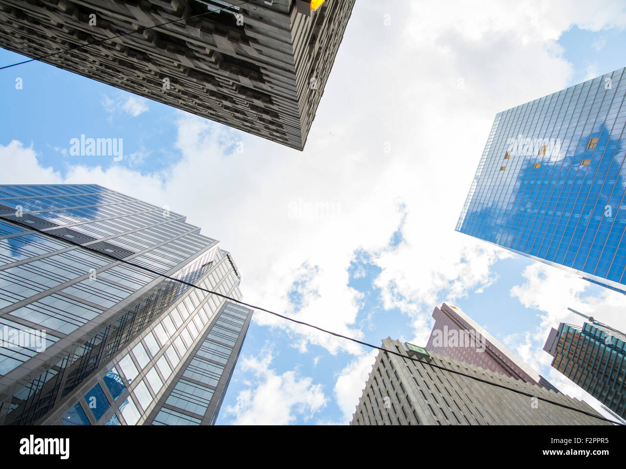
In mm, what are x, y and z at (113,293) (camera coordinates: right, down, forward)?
(-18072, 5322, 26623)

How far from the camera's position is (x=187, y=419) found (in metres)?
29.5

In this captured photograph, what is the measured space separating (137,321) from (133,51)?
21.7m

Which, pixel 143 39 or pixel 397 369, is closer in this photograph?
pixel 143 39

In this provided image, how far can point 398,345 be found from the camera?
1959 inches

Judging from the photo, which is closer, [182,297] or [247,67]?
[247,67]

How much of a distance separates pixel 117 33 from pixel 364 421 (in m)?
54.7

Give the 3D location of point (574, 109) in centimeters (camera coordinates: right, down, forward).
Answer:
(6206, -2975, 6942)

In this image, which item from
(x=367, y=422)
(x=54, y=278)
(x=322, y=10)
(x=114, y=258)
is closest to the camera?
(x=114, y=258)

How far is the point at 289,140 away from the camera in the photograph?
32606 millimetres

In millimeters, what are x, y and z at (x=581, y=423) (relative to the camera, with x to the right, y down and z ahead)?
(46943, 33103, 51235)

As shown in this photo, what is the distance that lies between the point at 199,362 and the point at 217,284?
16965mm

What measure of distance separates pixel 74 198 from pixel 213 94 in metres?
41.9

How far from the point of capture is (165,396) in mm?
30218

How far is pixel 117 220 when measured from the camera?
48361 mm

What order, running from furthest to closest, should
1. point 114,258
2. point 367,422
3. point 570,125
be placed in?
point 570,125
point 367,422
point 114,258

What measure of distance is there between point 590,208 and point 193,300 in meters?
71.7

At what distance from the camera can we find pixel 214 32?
13.4 metres

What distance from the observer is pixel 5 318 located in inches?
734

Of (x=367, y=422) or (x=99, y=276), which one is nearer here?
(x=99, y=276)

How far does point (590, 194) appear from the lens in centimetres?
5613

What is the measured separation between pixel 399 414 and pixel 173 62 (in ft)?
144

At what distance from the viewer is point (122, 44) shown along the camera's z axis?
19391mm
